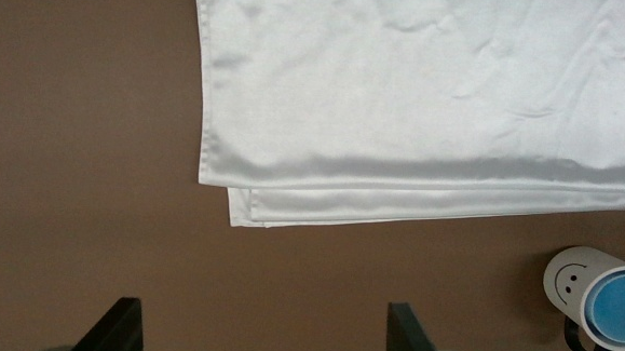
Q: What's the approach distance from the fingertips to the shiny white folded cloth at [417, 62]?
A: approx. 35.5 centimeters
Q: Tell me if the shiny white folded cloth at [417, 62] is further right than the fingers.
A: yes
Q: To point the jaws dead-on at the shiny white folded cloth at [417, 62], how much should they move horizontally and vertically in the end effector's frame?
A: right 16.1 centimeters / up 15.4 centimeters
